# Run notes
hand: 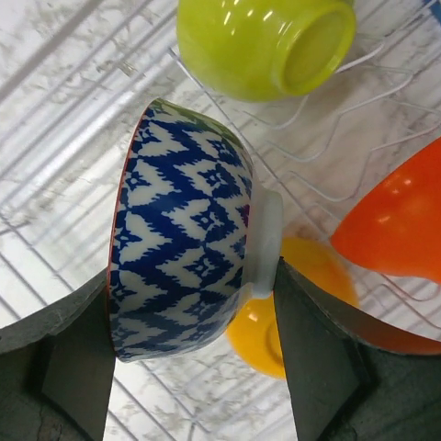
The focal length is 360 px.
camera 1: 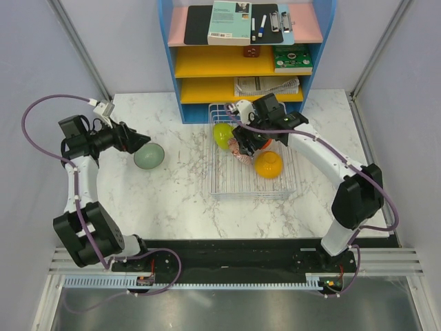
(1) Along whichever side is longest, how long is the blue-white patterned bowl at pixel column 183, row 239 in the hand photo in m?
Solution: 0.090
